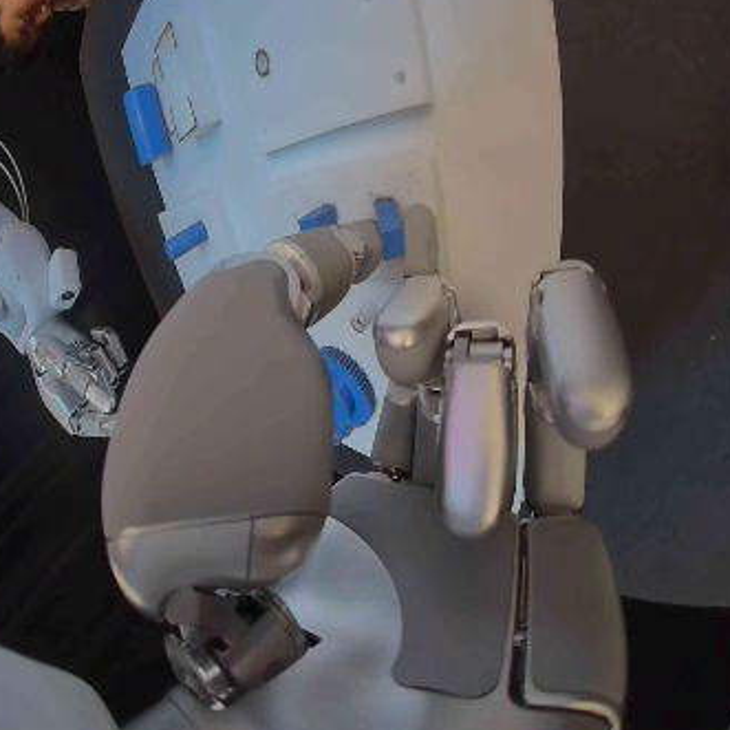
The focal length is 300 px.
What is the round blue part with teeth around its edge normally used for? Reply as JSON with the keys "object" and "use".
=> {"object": "gear", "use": "meshing with other toothed parts to transmit rotation"}
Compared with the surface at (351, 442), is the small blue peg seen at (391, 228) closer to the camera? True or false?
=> true
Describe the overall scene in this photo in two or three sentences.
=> A grey and silver robotic hand with its fingers curled reaches over a white board fitted with several blue parts. Another robotic hand is visible at the left edge. The surroundings are mostly dark.
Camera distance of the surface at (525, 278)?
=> 0.116 metres
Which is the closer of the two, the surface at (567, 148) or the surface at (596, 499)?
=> the surface at (567, 148)
